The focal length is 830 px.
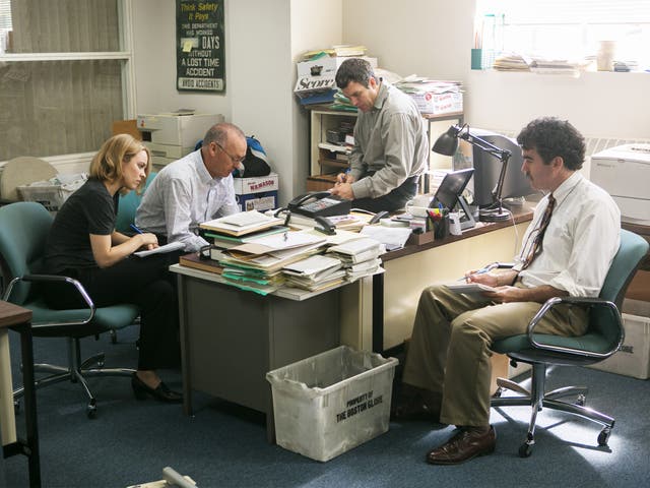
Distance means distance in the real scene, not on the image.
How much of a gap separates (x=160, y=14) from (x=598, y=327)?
435 cm

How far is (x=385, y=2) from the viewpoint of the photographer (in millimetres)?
5523

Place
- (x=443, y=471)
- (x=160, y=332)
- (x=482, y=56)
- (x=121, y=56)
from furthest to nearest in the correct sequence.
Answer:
(x=121, y=56) → (x=482, y=56) → (x=160, y=332) → (x=443, y=471)

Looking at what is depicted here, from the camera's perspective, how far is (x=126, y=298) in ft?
11.7

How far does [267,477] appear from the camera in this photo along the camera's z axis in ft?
9.70

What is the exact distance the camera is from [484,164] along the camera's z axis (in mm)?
3961

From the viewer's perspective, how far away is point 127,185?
3566 mm

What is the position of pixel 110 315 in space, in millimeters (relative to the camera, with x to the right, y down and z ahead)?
(-887, 296, 3422)

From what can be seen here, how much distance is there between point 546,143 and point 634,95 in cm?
158

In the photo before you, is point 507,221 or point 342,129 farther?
point 342,129

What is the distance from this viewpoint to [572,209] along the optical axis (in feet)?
10.4

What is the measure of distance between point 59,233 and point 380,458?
1.61 metres

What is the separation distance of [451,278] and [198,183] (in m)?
1.26

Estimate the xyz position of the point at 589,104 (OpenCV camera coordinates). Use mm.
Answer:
(1498, -791, 4691)

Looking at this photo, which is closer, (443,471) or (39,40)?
(443,471)

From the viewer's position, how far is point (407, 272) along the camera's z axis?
362 cm

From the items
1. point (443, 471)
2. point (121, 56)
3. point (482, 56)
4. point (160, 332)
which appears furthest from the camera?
point (121, 56)

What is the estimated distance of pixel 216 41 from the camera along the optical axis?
233 inches

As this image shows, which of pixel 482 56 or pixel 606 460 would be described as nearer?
pixel 606 460

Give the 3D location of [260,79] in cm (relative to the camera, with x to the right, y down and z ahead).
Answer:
(-44, -112, 565)

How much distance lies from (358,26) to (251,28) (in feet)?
2.42

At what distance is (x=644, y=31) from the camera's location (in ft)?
15.0

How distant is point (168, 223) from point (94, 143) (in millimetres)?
2706
